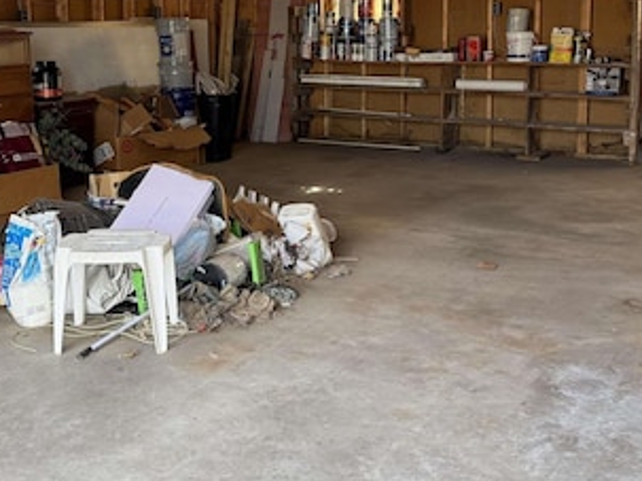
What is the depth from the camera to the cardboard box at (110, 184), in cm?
520.7
